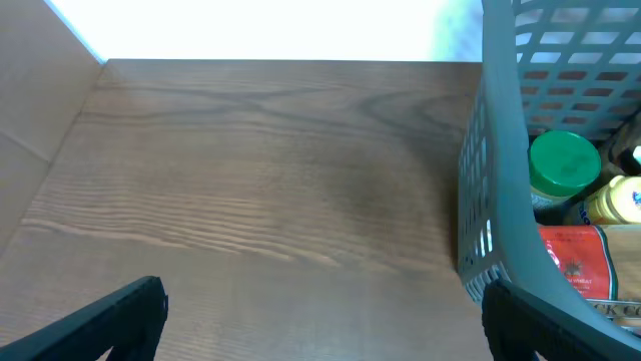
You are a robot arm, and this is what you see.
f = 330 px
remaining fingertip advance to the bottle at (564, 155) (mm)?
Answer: 238mm
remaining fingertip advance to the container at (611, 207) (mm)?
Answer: 187mm
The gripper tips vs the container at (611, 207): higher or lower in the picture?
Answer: lower
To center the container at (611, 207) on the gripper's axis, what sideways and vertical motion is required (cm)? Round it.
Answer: right 27cm, down 8cm
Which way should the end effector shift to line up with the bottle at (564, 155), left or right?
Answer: right
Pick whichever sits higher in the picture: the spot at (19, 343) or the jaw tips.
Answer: the jaw tips
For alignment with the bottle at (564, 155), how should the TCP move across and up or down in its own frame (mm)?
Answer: right 248mm, down 50mm
